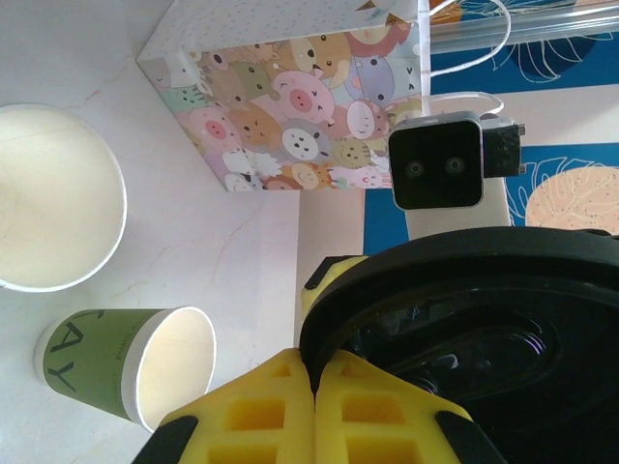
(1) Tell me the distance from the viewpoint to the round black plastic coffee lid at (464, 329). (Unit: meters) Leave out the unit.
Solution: 0.086
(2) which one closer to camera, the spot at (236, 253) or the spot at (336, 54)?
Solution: spot at (336, 54)
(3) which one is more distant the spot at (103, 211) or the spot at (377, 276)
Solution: spot at (103, 211)
